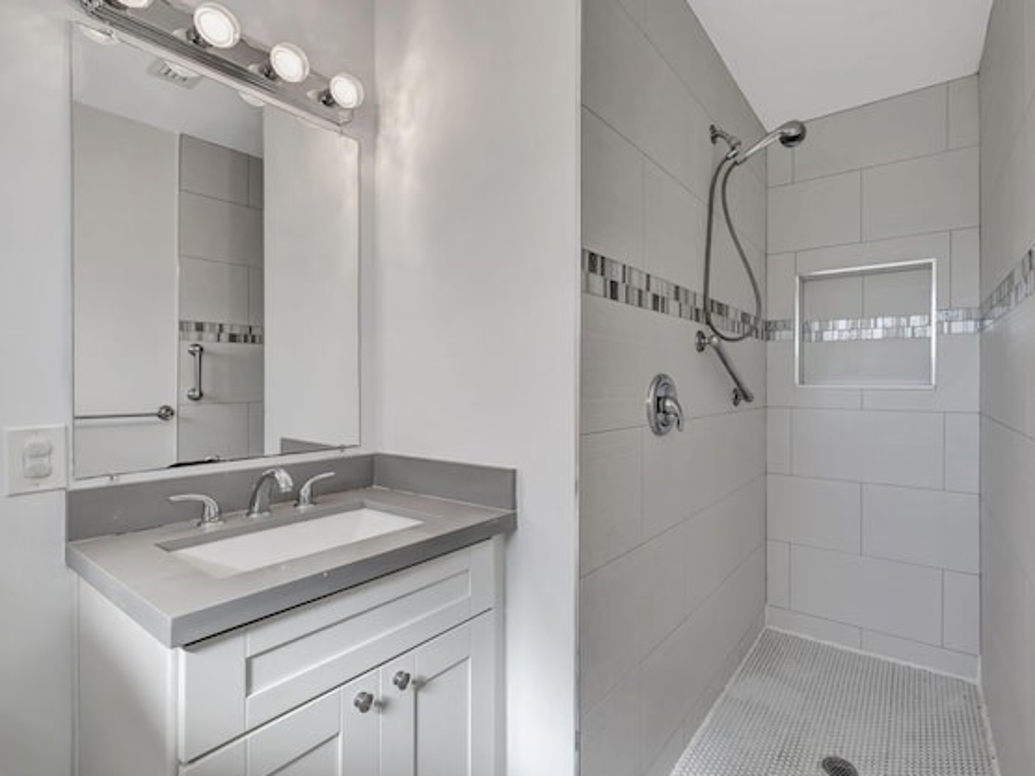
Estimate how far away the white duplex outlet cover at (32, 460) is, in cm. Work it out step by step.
Opposite edges: (36, 425), (36, 493)
Physical size ≈ 13.5 cm
Size in pixels = 493 - 425 = 68 px
Focal length ≈ 520 px
Distance from the camera = focal length × physical size / size in pixels = 520 × 13.5 / 68 = 103.2 cm
